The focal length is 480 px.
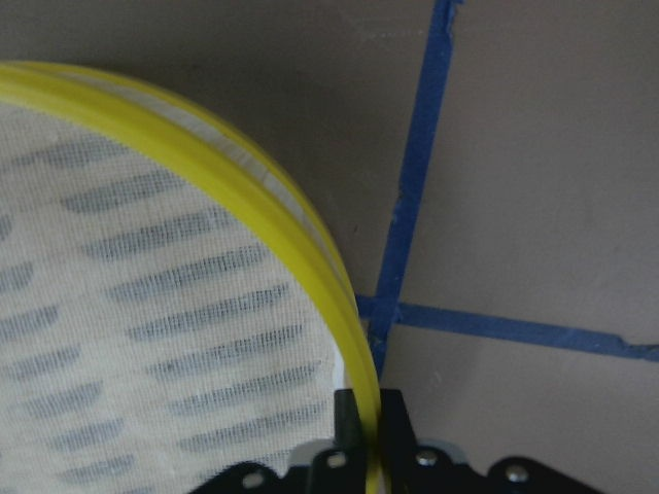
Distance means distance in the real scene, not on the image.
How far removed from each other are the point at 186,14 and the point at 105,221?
0.078m

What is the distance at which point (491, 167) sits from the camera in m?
0.181

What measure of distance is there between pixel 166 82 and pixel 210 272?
0.244 feet

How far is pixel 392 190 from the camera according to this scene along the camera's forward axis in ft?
0.604

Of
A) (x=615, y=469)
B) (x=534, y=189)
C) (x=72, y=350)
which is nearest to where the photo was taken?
(x=72, y=350)

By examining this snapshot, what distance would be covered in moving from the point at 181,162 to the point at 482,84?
0.389 ft

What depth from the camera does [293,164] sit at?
0.594ft

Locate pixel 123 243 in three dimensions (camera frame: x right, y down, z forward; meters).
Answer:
(-0.066, 0.000, 0.148)

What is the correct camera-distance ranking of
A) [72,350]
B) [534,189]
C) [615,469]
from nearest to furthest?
[72,350] → [534,189] → [615,469]

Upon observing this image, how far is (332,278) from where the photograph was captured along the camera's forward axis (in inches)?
4.56

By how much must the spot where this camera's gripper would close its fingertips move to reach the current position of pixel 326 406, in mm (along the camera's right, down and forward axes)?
(-14, -4, 5)

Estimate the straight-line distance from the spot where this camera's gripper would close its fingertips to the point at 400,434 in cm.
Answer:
3.4

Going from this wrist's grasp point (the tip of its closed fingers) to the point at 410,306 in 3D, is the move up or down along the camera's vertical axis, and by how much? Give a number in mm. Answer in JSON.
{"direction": "up", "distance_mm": 34}

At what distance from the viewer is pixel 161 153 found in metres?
0.100

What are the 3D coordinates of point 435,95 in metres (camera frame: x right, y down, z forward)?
(0.036, -0.054, 0.173)

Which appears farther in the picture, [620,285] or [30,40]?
[620,285]

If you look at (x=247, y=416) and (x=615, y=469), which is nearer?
(x=247, y=416)

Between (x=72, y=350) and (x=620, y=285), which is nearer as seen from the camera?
(x=72, y=350)

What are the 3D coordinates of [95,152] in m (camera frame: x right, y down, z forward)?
(-0.069, -0.026, 0.137)

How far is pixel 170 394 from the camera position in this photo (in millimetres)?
165

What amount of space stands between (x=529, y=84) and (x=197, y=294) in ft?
0.452

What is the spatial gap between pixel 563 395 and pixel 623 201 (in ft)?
0.292

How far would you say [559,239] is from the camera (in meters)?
0.189

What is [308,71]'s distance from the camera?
0.561 feet

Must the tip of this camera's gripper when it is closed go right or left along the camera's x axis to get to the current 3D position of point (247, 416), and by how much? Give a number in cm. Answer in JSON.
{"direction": "left", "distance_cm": 4.2}

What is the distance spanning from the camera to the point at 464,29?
0.546 feet

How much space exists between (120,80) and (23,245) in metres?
0.059
